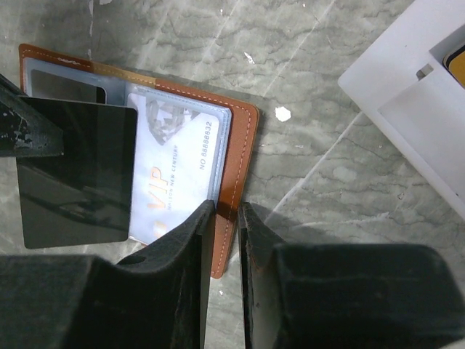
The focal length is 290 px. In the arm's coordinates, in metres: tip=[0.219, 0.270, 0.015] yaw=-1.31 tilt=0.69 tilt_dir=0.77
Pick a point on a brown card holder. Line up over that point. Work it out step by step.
Brown card holder: pixel (244, 120)
Spot straight below the gripper: (232, 204)
Error right in the picture ≈ 0.007 m
Error up in the picture ≈ 0.044 m
Picture right, in the arm's axes = (cos(yaw), sin(yaw)) = (cos(-1.31), sin(-1.31)) = (0.258, -0.966)
Picture up, in the arm's axes = (-sin(yaw), cos(yaw)) = (0.966, 0.258)
Move = error right × picture right + error up × picture up = 0.007 × (0.258, -0.966) + 0.044 × (0.966, 0.258) = (0.044, 0.005) m
New position = tip + move = (0.219, 0.270) + (0.044, 0.005) = (0.263, 0.275) m
Length of the move = √(0.044² + 0.005²) = 0.044 m
Lined up before the move (within 0.02 m)? 0.044 ≥ 0.02, so no
